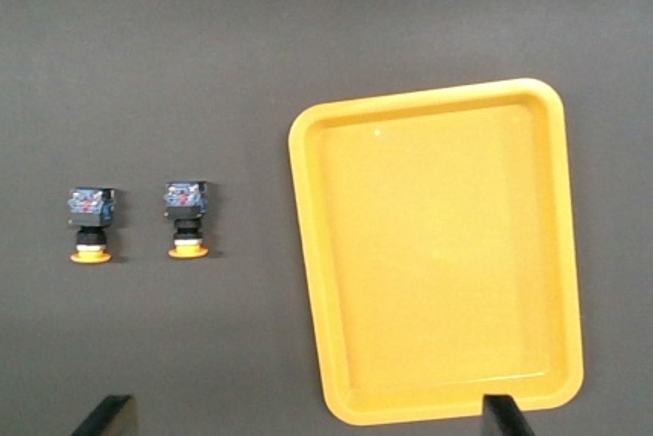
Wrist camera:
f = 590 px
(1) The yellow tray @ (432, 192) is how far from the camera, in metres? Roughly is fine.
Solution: The depth is 0.60 metres.
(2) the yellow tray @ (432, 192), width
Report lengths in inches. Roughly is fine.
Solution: I'd say 10 inches.
